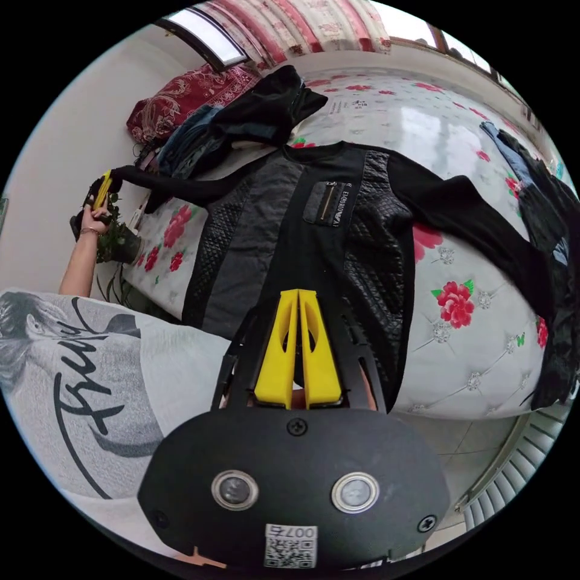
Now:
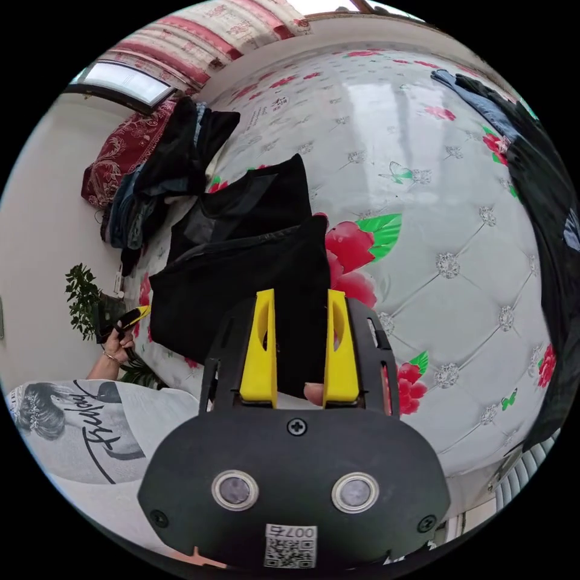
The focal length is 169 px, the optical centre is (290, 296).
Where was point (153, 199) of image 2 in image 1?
[224, 137]
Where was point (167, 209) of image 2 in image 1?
[228, 153]
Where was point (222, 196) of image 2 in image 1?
[310, 151]
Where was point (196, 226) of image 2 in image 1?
[279, 166]
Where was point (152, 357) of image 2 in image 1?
[170, 288]
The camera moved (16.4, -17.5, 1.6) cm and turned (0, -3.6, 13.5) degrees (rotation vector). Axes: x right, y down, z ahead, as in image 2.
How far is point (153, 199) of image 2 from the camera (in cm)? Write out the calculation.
Same point in image 1: (224, 137)
Lens distortion: too large to triangulate
Depth by eye ~ 47.8 cm
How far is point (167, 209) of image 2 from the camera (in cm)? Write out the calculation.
Same point in image 1: (228, 153)
Lens distortion: too large to triangulate
Depth by eye ~ 57.5 cm
